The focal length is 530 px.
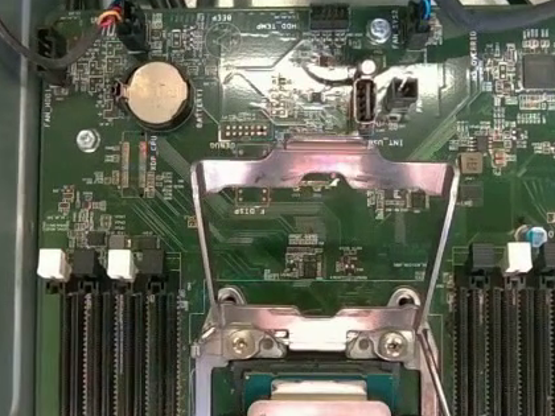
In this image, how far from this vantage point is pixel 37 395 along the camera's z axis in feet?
0.541

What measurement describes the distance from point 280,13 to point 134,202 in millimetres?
78

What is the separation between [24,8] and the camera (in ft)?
0.554

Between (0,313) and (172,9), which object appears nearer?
(0,313)

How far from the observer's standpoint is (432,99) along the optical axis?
0.553ft

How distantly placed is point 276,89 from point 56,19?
0.077 metres

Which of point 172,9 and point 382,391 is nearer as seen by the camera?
point 382,391

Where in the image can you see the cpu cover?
(327, 164)

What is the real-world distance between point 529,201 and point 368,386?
0.077 meters

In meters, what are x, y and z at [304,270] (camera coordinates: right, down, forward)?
(0.009, 0.020, 0.165)

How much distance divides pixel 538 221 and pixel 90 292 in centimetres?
14.1

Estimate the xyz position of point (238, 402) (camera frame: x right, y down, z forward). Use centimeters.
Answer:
(-1.2, 6.0, 15.9)

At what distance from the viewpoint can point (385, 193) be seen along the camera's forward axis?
0.546 ft

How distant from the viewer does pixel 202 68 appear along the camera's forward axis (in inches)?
6.83

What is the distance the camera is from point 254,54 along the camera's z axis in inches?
6.81

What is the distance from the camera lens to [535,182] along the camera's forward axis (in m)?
0.164

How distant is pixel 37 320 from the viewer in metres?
0.167
